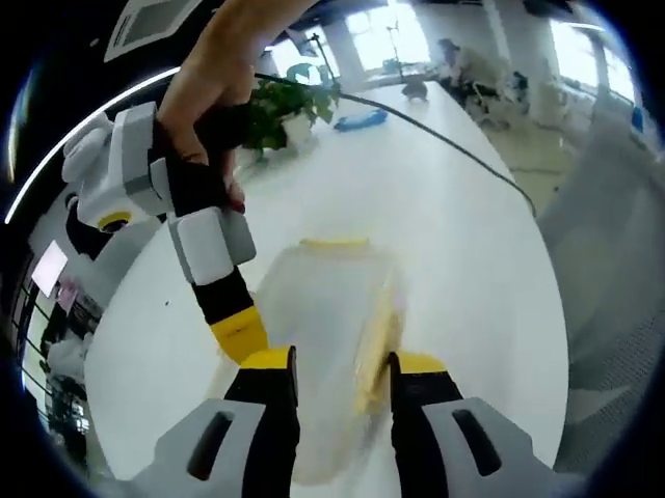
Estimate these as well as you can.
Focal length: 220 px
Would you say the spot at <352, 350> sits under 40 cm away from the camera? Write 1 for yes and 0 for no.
1
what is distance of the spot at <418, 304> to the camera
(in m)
About 0.194 m
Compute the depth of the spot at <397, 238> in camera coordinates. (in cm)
About 26.0 cm
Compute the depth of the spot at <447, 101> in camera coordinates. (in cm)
About 67.3 cm
